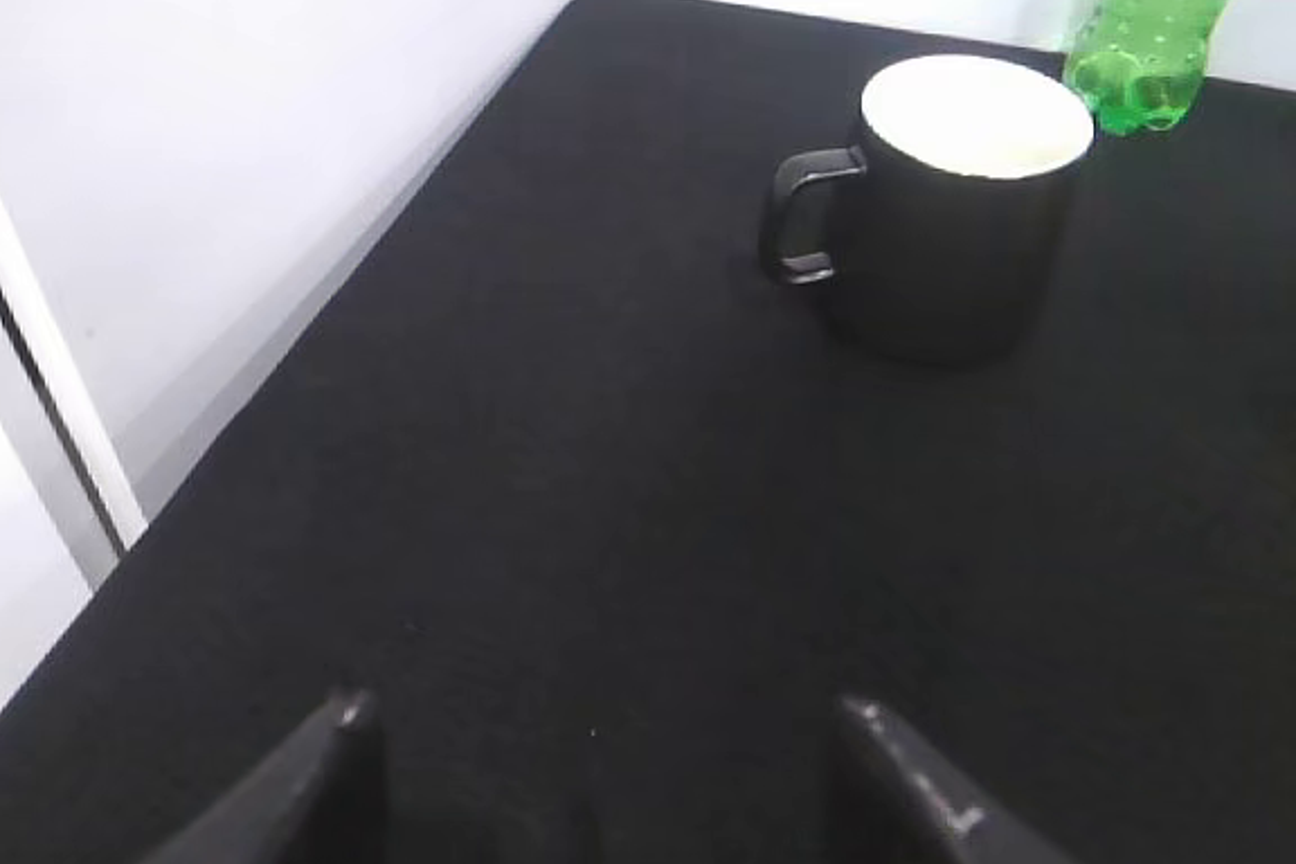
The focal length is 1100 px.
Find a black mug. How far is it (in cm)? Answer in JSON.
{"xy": [952, 181], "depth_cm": 37.6}
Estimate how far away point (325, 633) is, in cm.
34.0
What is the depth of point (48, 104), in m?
0.34
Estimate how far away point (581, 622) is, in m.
0.34
